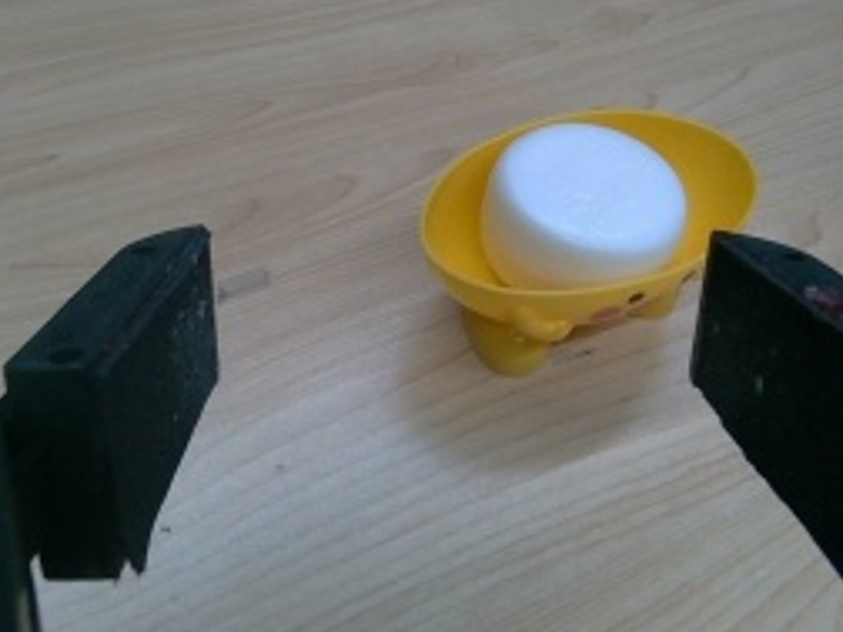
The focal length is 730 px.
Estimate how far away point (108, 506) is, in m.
0.069
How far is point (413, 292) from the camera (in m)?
0.281
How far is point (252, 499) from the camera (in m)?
0.226
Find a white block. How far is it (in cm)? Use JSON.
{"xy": [580, 205], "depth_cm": 22.8}
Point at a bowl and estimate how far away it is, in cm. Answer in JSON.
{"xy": [714, 185], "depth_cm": 26.3}
